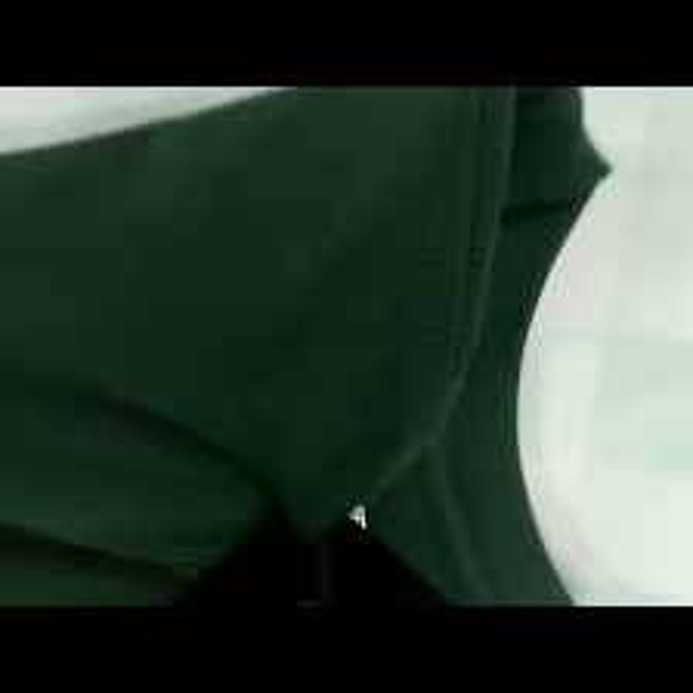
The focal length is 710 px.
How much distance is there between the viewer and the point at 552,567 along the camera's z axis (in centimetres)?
22.3

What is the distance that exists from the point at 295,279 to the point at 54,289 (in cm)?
7.8

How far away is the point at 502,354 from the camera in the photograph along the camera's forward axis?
214mm

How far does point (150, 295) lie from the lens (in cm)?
22.7

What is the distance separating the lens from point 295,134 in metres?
0.21

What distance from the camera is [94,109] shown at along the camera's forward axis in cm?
21.2

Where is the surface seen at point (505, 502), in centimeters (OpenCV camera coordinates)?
(6.4, 3.7, 22.2)

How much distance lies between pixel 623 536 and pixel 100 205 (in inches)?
7.48

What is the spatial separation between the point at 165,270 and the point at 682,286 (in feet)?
0.49

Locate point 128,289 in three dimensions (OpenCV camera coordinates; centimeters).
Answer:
(-5.5, -3.1, 22.7)

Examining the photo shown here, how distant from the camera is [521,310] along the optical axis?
8.27 inches

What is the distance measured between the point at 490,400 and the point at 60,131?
154 millimetres

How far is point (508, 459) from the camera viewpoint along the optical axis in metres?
0.22

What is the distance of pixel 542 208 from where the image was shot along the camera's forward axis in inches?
7.91

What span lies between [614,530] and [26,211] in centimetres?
20.6

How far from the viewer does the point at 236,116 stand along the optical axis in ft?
0.69

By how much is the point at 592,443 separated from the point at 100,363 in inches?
6.09

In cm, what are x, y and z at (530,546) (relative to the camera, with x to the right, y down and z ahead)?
(7.2, 5.1, 22.3)
